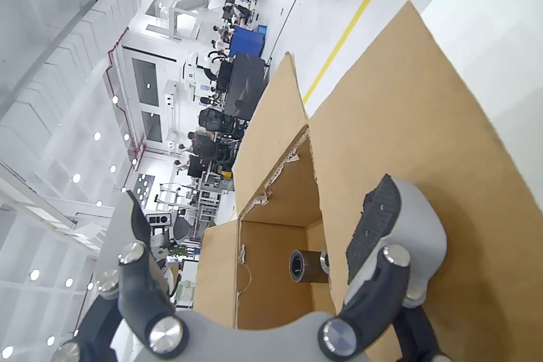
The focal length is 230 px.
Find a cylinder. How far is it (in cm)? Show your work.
Location: (305, 264)
Edges: (308, 282), (309, 251)
Span in the image = √((309 - 308)² + (282 - 251)²) = 31 px
Actual span ≈ 5.0 cm
Distance = focal length × actual span / span in the image = 230 × 5.0 / 31 = 37.1 cm
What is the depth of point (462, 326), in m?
0.09
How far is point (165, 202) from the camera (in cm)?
656.2
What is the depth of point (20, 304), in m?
4.32
